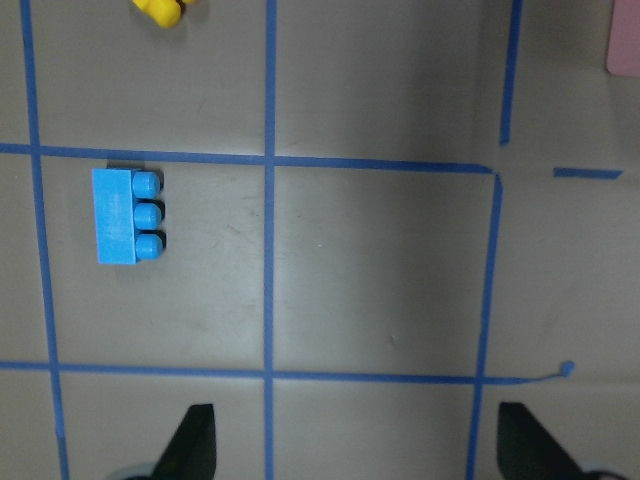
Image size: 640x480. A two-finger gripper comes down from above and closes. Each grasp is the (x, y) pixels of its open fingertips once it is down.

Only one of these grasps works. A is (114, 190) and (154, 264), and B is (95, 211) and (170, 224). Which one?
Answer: B

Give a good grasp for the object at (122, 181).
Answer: [[93, 220], [176, 235]]

